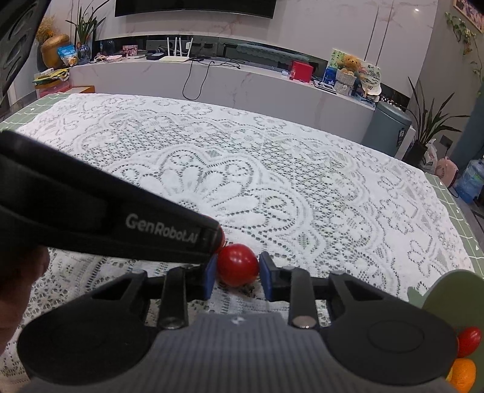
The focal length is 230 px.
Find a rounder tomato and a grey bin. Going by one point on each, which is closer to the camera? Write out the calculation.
Rounder tomato: at (237, 265), depth: about 13.8 cm
Grey bin: at (389, 126), depth: about 105.6 cm
Compare the depths: 13.8 < 105.6
Closer to the camera: rounder tomato
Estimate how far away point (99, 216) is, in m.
0.048
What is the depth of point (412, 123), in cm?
132.8
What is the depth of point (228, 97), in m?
1.355
